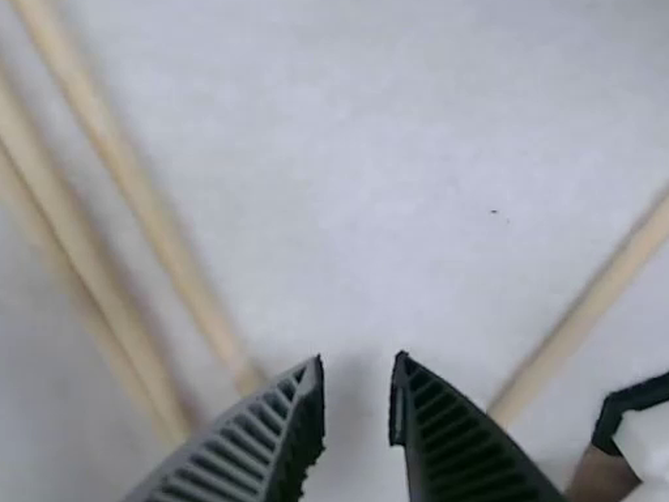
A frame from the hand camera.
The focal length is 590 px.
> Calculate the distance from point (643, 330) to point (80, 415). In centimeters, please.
approx. 13.6 centimeters
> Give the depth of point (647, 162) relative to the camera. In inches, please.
approx. 4.7 inches
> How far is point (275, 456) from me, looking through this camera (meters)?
approx. 0.097 meters
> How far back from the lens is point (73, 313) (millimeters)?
approx. 131 millimeters
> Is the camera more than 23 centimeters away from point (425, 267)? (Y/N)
N
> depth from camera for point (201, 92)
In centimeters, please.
approx. 11.0 centimeters
